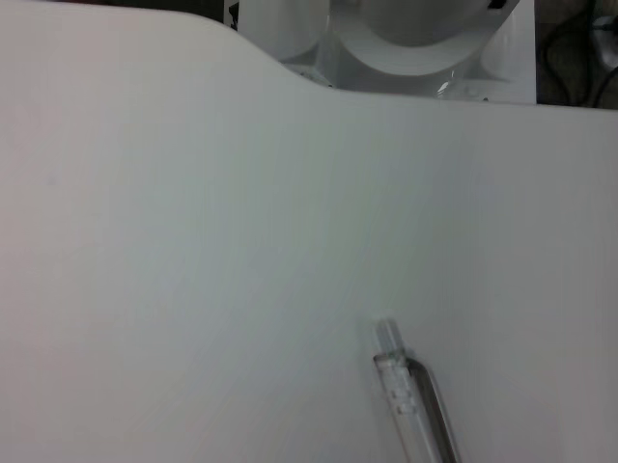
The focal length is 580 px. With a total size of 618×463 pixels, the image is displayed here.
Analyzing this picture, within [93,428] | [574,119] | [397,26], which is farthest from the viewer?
[397,26]

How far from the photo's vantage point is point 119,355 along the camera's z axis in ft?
0.62

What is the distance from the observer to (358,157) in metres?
0.21

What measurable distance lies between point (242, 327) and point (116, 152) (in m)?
0.07

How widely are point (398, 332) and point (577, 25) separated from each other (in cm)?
105.7

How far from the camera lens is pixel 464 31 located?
2.077 ft

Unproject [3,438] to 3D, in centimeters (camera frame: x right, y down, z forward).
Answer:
(-9.7, 6.4, 18.2)

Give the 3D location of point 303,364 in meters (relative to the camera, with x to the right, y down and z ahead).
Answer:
(-0.004, 0.043, 0.194)

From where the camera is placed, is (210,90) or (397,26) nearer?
(210,90)

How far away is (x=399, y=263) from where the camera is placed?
20.3 centimetres

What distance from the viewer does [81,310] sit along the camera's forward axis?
19.1 cm

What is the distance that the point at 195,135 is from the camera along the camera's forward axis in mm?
205

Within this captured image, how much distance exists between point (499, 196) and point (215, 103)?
0.11 meters

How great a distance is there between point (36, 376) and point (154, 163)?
0.08 meters

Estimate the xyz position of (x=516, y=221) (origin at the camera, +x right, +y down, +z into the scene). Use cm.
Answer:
(7.1, -0.4, 20.9)

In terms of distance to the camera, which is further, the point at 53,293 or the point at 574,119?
the point at 574,119

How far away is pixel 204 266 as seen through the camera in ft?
0.65

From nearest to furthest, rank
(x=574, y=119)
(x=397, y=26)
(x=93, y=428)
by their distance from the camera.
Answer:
1. (x=93, y=428)
2. (x=574, y=119)
3. (x=397, y=26)

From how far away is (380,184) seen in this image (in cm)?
20.7

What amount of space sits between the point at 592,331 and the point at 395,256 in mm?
73

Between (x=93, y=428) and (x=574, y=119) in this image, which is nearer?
(x=93, y=428)

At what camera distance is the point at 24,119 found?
20.1 centimetres

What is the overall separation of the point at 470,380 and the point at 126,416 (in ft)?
0.37
